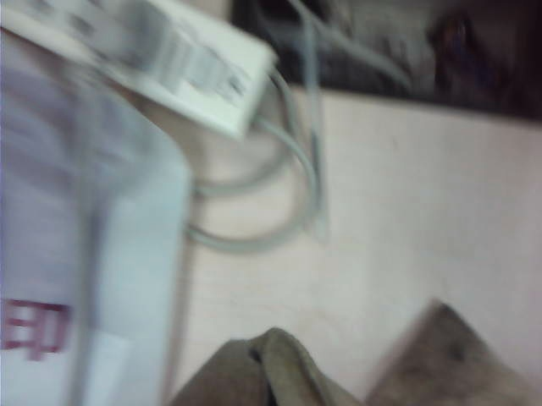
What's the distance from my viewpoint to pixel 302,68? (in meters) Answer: Close to 0.270 m.
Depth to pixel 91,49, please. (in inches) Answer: The camera is 8.3 in from pixel 91,49.
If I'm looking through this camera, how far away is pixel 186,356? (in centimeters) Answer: The camera is 26.3 cm from pixel 186,356.
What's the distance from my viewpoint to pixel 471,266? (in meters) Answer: 0.286 m from the camera.
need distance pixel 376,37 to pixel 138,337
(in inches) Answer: Estimated: 10.2 in.
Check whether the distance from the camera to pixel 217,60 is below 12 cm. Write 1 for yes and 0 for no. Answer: 0
